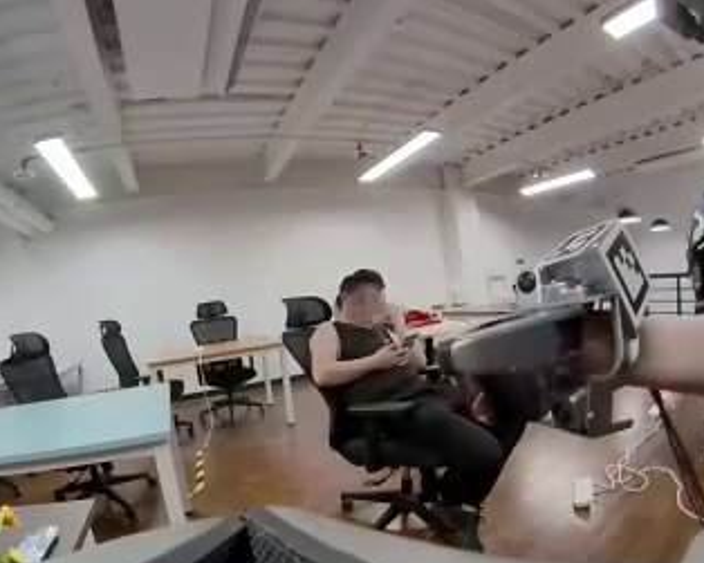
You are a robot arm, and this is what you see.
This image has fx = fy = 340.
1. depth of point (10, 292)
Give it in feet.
8.3
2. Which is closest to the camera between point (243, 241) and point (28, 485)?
point (28, 485)
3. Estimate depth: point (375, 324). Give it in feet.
5.5
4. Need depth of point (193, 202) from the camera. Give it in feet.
12.2
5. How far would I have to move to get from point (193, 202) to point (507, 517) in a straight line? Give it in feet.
13.3
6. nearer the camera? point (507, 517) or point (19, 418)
point (19, 418)
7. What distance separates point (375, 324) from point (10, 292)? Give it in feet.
13.0
